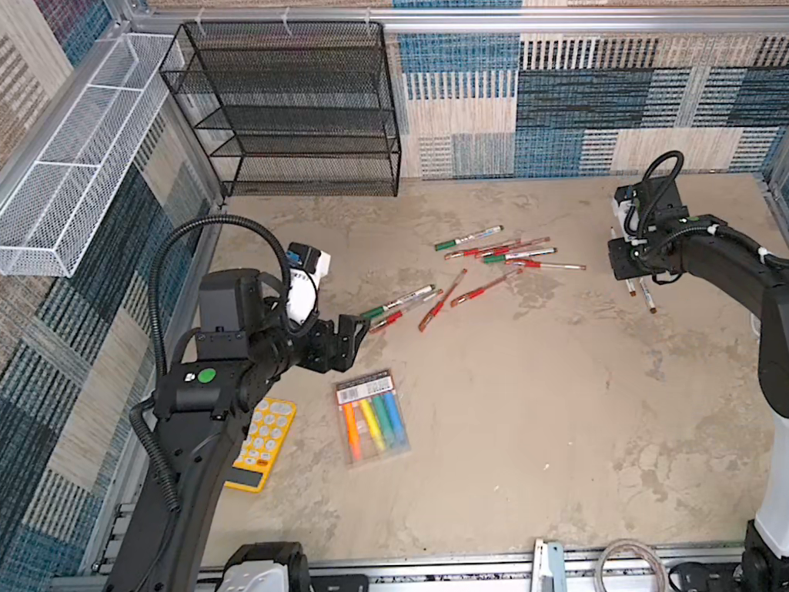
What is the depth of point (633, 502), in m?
0.830
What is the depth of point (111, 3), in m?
0.908
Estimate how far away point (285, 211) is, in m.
1.186
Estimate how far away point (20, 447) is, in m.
0.731
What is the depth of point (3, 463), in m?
0.705
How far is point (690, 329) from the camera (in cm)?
100.1
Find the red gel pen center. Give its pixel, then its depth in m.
(501, 279), 1.075 m
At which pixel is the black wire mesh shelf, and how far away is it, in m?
(288, 107), 1.116 m
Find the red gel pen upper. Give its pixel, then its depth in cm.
(449, 255), 110.0 cm
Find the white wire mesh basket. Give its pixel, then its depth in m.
(46, 226), 0.712 m
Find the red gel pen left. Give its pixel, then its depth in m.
(397, 315), 1.021 m
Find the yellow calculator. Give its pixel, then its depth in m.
(269, 427), 0.892 m
